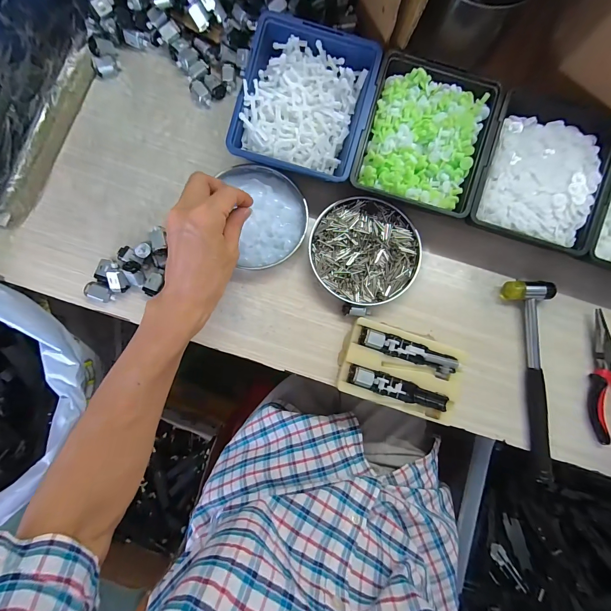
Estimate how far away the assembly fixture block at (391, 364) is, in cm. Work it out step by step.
Edges: (340, 351), (459, 389)
Actual size across the view ≈ 14.8 cm
Apparent size = sqrt((459 - 340)^2 + (389 - 351)^2) = 125 px
Focal length ≈ 300 px
Depth = focal length * actual size / apparent size = 300 * 14.8 / 125 = 35.5 cm
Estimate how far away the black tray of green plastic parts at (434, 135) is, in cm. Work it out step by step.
Edges: (447, 67), (406, 201)
Actual size across the view ≈ 16.8 cm
Apparent size = sqrt((447 - 406)^2 + (201 - 67)^2) = 140 px
Depth = focal length * actual size / apparent size = 300 * 16.8 / 140 = 36.0 cm
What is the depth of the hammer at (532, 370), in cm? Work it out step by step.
Edges: (540, 281), (537, 480)
Actual size across the view ≈ 24.5 cm
Apparent size = sqrt((540 - 537)^2 + (480 - 281)^2) = 199 px
Depth = focal length * actual size / apparent size = 300 * 24.5 / 199 = 36.9 cm
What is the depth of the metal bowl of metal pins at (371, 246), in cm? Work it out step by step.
Edges: (308, 251), (422, 251)
Actual size across the view ≈ 14.3 cm
Apparent size = 422 - 308 = 114 px
Depth = focal length * actual size / apparent size = 300 * 14.3 / 114 = 37.6 cm
